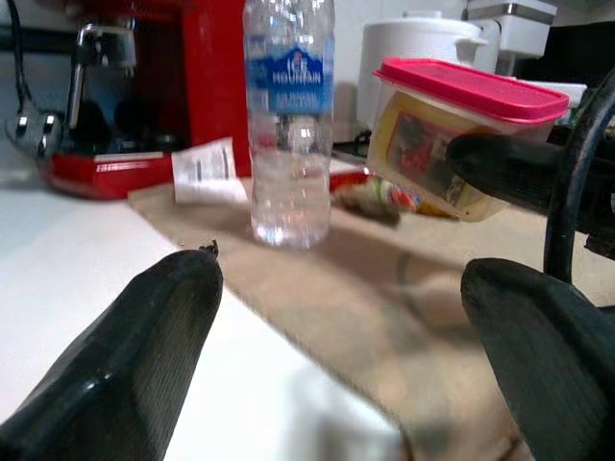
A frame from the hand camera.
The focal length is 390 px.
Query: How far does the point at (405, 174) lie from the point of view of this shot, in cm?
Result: 23.4 cm
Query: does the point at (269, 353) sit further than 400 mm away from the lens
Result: no
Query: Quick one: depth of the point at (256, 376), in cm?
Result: 16.9 cm
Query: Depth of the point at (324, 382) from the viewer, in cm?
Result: 16.7 cm
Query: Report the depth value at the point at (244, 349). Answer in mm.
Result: 186 mm
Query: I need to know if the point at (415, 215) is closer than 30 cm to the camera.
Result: no
